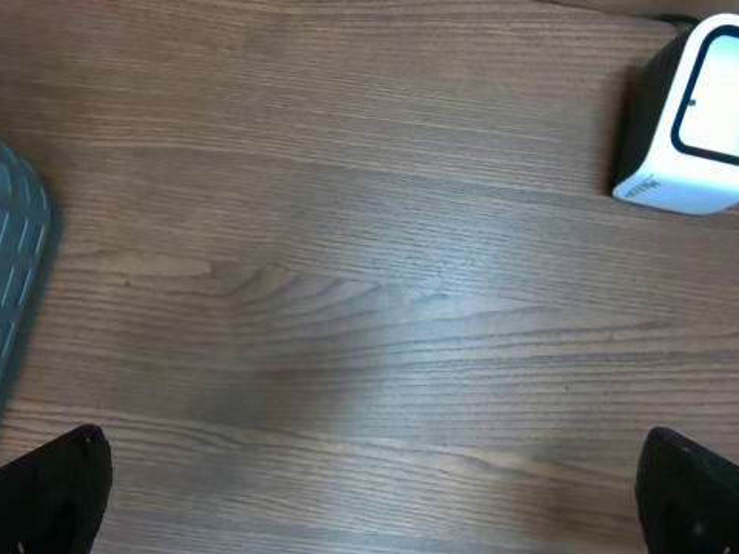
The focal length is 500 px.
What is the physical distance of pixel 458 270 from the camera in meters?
0.404

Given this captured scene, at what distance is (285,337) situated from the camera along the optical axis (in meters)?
0.394

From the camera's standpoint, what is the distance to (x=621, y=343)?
0.405 metres

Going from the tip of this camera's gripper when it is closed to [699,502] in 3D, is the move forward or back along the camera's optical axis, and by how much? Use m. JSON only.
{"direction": "back", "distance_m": 0.024}

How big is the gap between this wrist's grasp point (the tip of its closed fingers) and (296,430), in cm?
31.2

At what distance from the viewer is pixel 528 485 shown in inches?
15.56

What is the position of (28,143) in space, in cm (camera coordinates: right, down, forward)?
(-27.3, -10.7, 39.5)

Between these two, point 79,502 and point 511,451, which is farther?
point 511,451

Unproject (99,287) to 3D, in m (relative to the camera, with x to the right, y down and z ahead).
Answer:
(-0.213, 0.008, 0.391)

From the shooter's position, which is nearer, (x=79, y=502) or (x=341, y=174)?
(x=79, y=502)

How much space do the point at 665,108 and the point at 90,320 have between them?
0.453 meters

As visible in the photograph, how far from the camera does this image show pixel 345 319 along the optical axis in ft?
1.303

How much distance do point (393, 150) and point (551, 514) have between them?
31.9 centimetres

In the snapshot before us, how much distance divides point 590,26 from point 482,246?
21.1cm

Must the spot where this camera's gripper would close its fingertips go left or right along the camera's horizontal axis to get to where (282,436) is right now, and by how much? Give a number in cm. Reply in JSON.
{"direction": "left", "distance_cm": 6.7}

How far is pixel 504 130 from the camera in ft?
1.353

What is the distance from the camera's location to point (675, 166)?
1.152 ft

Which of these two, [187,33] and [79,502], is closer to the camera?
[79,502]

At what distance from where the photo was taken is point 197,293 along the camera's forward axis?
394 millimetres

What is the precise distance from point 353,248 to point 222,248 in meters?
0.104

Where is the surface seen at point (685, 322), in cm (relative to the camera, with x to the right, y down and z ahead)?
(26.0, 3.7, 40.8)

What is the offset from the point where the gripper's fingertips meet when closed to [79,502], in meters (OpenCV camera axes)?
(-0.049, 0.005, -0.010)

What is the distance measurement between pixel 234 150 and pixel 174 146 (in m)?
0.048

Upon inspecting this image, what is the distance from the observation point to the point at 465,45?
16.35 inches

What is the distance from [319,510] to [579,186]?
0.334 m
